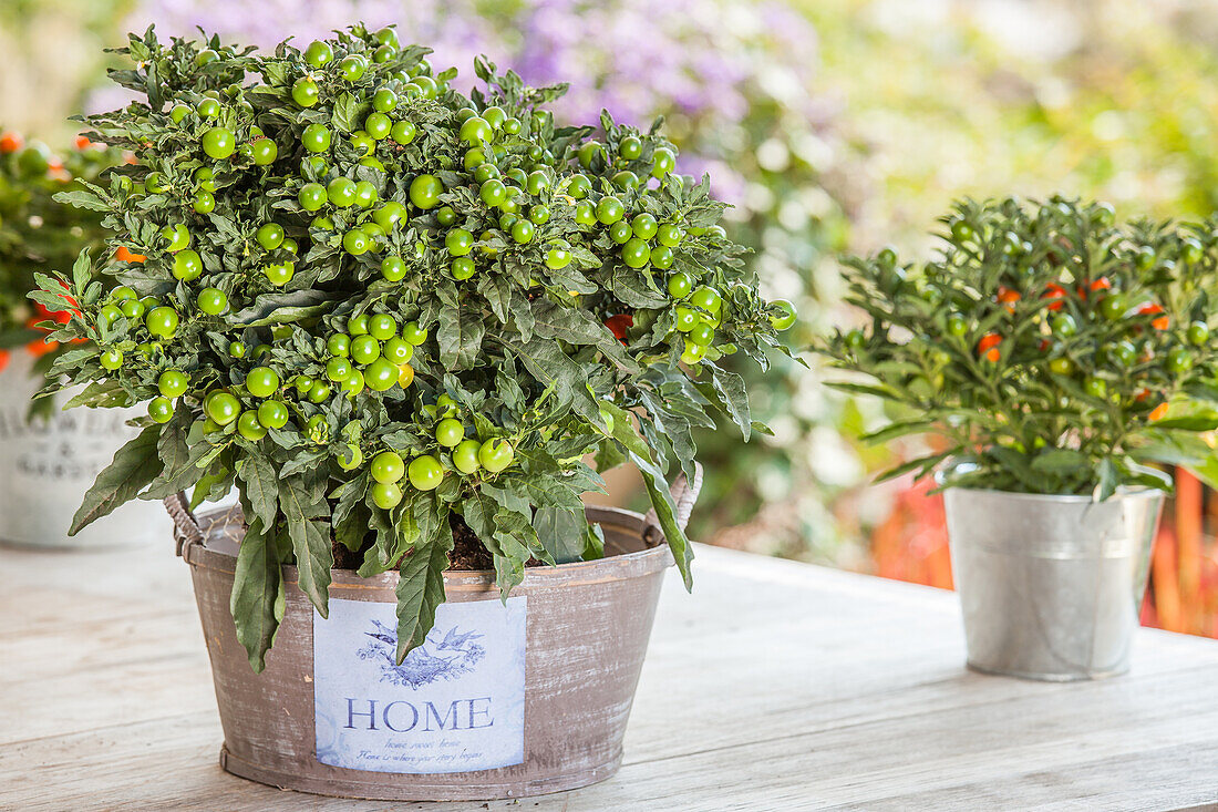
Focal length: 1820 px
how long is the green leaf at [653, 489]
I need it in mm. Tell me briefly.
It's about 92 millimeters long.
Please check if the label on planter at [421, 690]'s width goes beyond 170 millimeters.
No.
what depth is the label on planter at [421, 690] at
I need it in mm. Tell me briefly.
It's roughly 816 millimeters from the lens.
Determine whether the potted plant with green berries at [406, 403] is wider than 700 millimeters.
No.
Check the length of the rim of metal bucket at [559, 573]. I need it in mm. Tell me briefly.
It's 239 millimeters long.
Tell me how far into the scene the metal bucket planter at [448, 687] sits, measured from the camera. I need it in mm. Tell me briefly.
The metal bucket planter at [448, 687] sits about 817 millimeters away.
